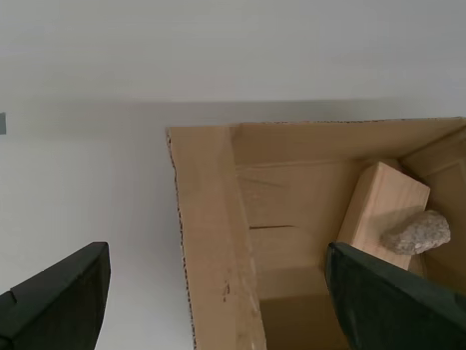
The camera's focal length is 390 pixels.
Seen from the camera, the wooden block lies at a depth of 384 mm.
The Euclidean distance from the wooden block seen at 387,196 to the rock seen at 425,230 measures 51 mm.
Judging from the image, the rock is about 59 mm long.
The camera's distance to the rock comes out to 346 mm.
